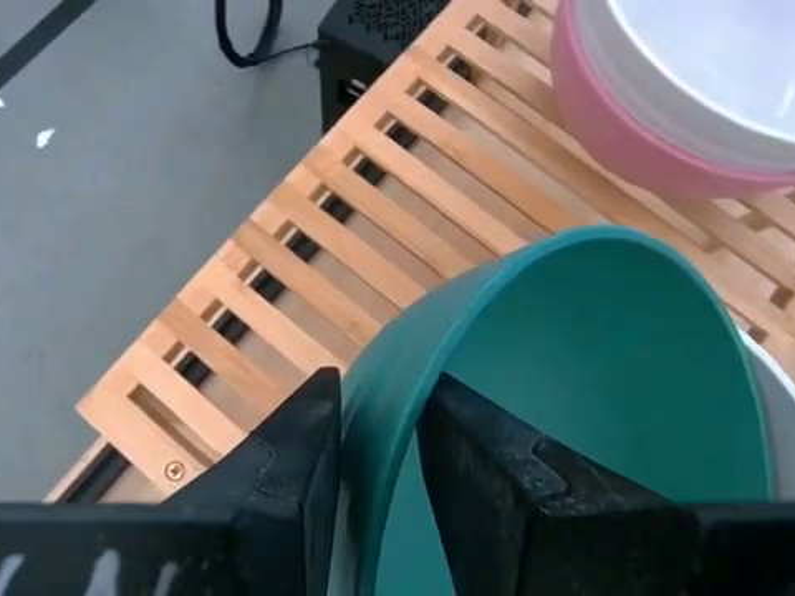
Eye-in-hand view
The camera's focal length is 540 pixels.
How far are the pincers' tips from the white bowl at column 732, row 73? approx. 25.7 cm
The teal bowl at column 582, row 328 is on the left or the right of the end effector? right
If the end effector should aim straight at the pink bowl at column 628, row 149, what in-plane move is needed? right: 11.0 cm; up: 4.0 cm
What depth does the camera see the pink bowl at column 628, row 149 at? approx. 22.0 cm
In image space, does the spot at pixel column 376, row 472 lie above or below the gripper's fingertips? below
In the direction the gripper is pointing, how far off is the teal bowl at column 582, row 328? approx. 5.1 cm
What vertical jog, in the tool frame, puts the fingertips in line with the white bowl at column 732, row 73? up: 7.2 cm
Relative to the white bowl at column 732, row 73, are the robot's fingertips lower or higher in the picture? lower
